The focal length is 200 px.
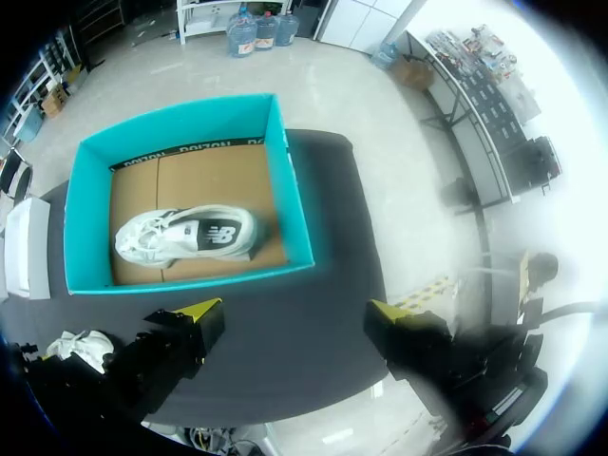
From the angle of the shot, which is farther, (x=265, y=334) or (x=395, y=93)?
(x=395, y=93)

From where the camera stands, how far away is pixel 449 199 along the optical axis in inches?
61.71

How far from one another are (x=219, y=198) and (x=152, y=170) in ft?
0.60

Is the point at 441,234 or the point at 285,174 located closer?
the point at 285,174

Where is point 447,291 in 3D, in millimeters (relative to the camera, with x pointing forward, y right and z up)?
(1458, 1434, -593)

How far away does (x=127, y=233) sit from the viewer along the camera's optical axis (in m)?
0.25

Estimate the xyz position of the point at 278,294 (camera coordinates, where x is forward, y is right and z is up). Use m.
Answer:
(0.379, -0.038, -0.127)

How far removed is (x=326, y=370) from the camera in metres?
0.37

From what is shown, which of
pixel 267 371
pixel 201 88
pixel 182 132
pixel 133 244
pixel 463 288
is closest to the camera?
pixel 133 244

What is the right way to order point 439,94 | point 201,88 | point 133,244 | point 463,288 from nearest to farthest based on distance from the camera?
point 133,244, point 201,88, point 463,288, point 439,94

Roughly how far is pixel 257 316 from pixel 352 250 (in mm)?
246

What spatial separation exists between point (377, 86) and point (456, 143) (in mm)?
1233

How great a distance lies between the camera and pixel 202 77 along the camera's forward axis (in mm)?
1245

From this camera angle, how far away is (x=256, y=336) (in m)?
0.35

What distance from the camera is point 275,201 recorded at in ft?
1.26

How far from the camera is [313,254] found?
0.41m

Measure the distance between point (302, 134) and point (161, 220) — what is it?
367 millimetres

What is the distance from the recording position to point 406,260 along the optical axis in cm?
137.7

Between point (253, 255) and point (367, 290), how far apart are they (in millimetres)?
264

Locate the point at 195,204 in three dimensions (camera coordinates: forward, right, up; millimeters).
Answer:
(363, -206, 49)

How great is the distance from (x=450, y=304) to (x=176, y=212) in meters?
2.20

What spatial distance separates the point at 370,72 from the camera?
1751 millimetres

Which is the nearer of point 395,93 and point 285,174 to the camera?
point 285,174
